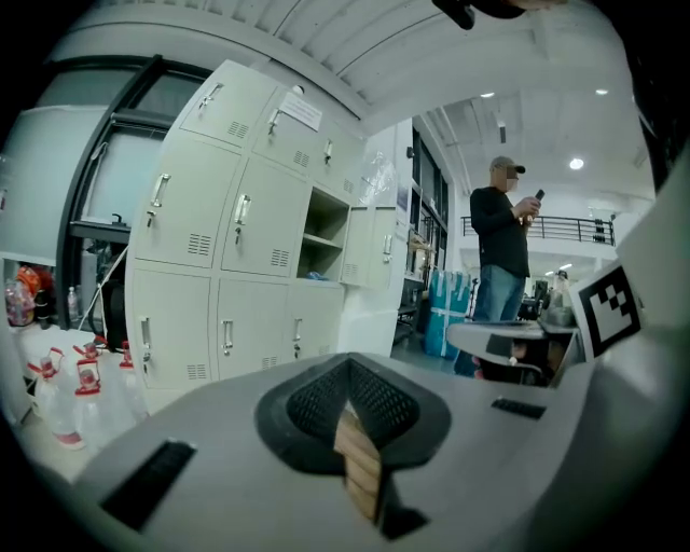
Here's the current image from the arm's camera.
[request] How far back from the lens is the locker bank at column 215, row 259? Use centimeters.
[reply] ~44.8 centimeters
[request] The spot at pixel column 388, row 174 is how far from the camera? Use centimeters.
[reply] ~116.8 centimeters
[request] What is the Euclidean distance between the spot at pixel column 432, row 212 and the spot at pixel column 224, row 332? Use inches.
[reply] ~171.3 inches
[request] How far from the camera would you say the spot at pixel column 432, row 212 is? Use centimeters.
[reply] ~355.6 centimeters
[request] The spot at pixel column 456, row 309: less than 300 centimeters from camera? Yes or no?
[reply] Yes
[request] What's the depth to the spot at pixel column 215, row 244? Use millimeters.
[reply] ~443 millimeters
